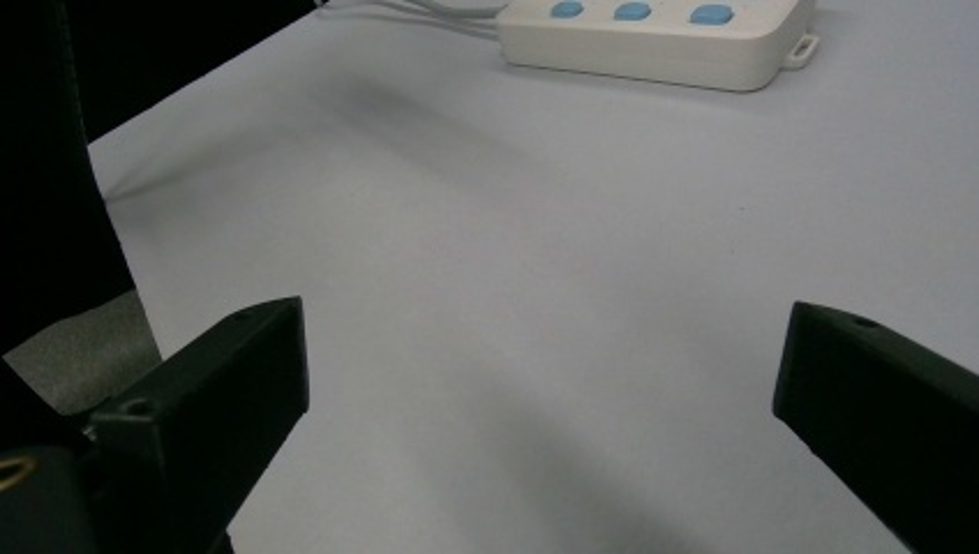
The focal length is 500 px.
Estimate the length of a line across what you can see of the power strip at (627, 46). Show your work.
True size ≈ 16.8 cm
Edge pixels: (504, 46), (816, 46)
Apparent size = 816 - 504 = 312 px
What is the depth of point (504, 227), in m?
0.232
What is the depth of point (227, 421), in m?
0.071
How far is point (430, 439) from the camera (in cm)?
17.6
